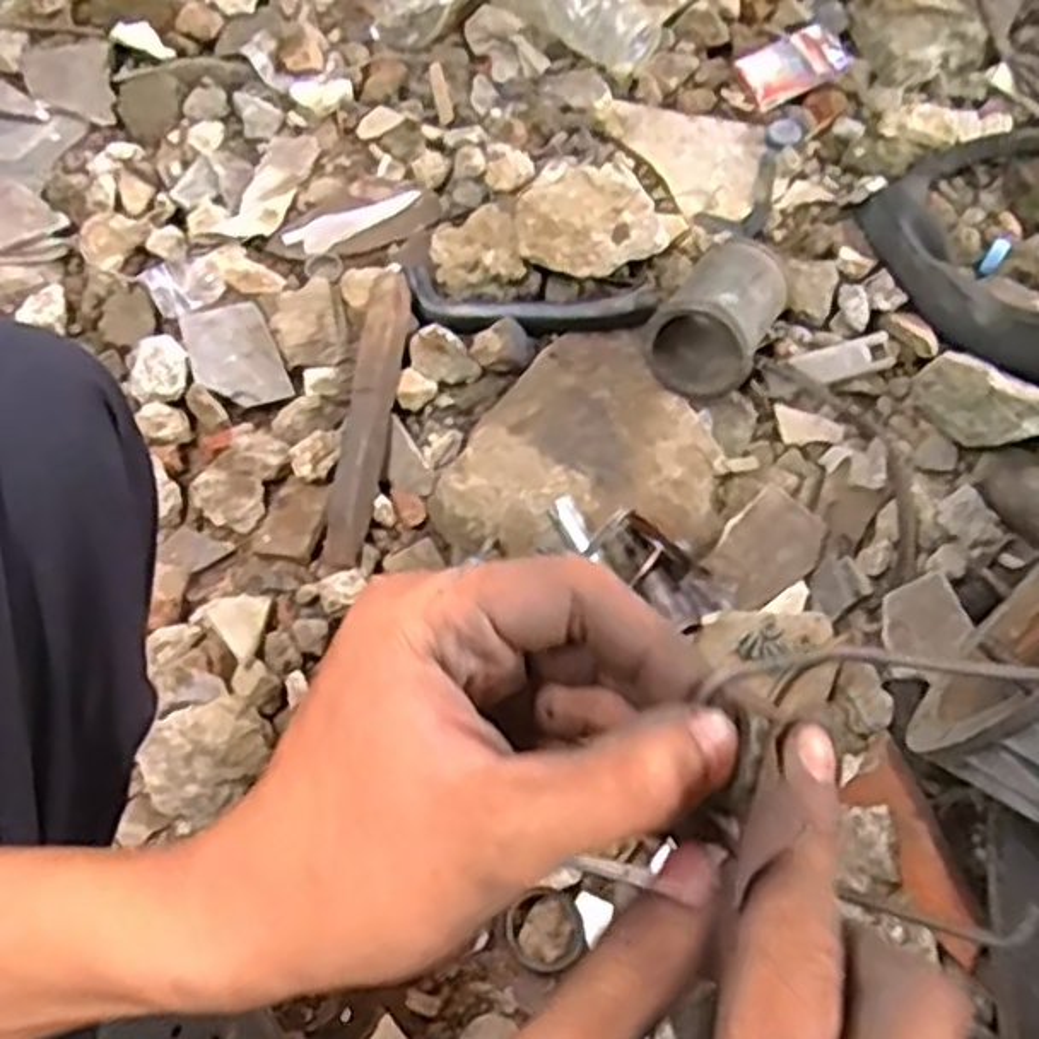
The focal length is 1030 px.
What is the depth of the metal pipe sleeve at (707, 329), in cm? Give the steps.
Edge pixels: (776, 256), (665, 388)
Actual span ≈ 13.5 cm
Span in pixels = √((776 − 665)² + (388 − 256)²) = 172 px
Distance = focal length × actual span / span in pixels = 1030 × 13.5 / 172 = 80.8 cm
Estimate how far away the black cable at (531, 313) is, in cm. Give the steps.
Edge pixels: (406, 279), (657, 308)
Actual span ≈ 20.5 cm
Span in pixels = √((657 − 406)² + (308 − 279)²) = 253 px
Distance = focal length × actual span / span in pixels = 1030 × 20.5 / 253 = 83.5 cm
